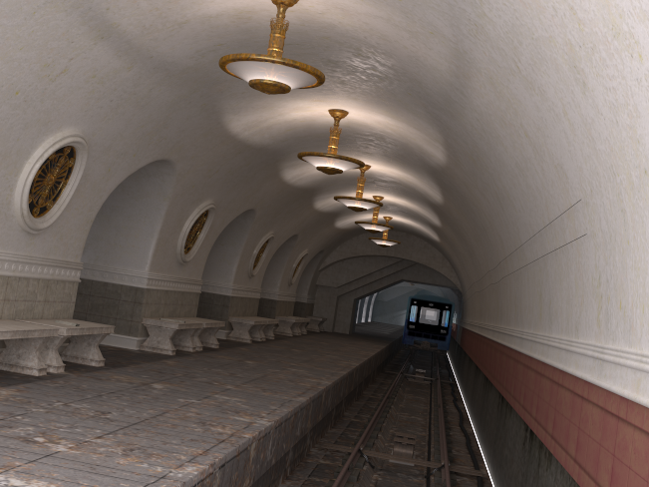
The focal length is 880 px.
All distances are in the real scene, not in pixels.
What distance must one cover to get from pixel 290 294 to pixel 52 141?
19027 millimetres

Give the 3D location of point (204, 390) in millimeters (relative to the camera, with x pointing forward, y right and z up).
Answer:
(10129, -1371, -1682)

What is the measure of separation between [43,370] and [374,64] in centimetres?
491

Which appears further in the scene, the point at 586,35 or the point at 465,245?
the point at 465,245

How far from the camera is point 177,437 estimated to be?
6.95 m

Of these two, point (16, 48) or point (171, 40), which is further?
point (171, 40)

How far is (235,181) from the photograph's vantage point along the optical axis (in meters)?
15.8

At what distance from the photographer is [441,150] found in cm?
1262

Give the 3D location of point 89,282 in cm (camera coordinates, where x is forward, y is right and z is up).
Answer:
(1403, -376, -63)

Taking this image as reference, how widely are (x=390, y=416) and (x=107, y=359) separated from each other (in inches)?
349

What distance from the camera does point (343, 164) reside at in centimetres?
1277

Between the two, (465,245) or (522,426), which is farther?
(465,245)

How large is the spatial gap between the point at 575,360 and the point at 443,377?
27231mm

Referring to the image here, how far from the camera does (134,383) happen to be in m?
9.76

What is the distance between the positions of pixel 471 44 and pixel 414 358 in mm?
37550

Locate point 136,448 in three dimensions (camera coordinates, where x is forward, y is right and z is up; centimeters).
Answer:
(627, -134, -145)

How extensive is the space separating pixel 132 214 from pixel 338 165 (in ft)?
11.5

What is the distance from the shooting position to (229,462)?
6772mm

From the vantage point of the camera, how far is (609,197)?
17.4ft

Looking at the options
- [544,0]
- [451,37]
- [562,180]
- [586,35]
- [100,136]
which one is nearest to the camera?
[586,35]

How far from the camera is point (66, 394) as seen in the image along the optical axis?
8.22 metres

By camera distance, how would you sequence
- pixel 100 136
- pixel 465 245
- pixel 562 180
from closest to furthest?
pixel 562 180 → pixel 100 136 → pixel 465 245

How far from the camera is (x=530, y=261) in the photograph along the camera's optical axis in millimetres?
9757
